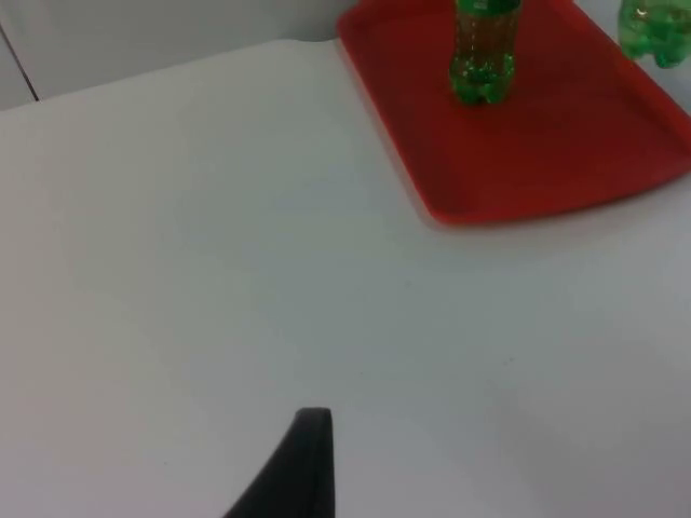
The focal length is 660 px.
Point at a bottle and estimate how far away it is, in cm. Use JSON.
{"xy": [483, 64], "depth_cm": 61.1}
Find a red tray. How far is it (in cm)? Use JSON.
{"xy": [584, 134], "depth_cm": 60.7}
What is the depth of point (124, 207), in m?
0.588
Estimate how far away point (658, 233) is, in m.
0.528
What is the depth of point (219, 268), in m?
0.535
